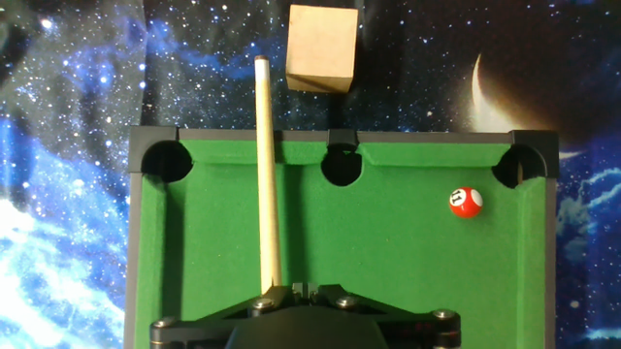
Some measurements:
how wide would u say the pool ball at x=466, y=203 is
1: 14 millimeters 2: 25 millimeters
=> 2: 25 millimeters
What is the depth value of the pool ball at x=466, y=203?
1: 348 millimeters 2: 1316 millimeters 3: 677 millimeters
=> 1: 348 millimeters
